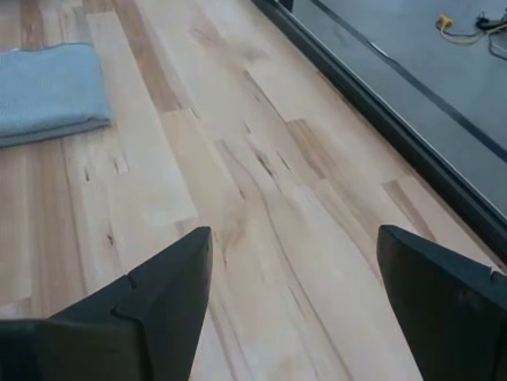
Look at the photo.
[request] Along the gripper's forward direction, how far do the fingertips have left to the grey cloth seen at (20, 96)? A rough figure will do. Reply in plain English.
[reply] Around 294 mm to go.
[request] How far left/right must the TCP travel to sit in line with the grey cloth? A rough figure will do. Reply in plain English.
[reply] 259 mm left, approximately.
